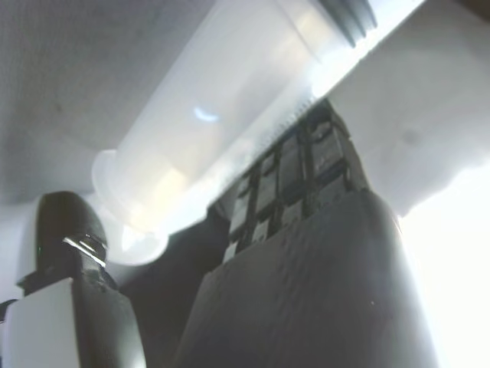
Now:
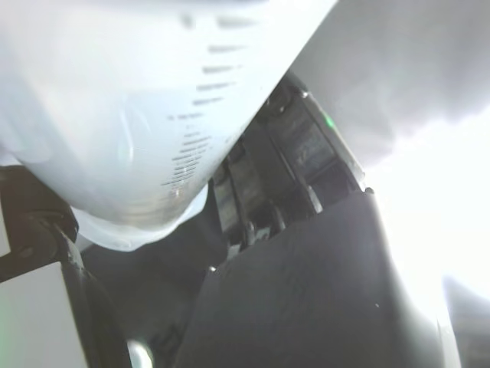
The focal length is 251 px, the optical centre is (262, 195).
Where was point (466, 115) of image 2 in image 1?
[396, 216]
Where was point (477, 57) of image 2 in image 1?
[396, 176]
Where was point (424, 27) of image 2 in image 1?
[357, 154]
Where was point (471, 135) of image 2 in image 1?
[402, 231]
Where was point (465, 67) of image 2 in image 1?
[389, 181]
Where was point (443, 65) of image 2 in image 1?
[374, 180]
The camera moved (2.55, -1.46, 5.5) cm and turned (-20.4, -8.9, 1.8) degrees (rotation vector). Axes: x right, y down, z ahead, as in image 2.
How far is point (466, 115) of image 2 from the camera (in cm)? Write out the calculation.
Same point in image 1: (396, 216)
Lens distortion: small
Corrected for the turn = (396, 216) rotated by (20.4, 8.9, -1.8) degrees = (457, 116)
Parallax in x = 457 − 466 = -9 px, too small to triangulate
Estimated depth ≈ 38.1 cm
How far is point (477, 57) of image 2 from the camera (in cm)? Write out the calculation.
Same point in image 1: (396, 176)
Lens distortion: too large to triangulate
Estimated depth ≈ 33.9 cm
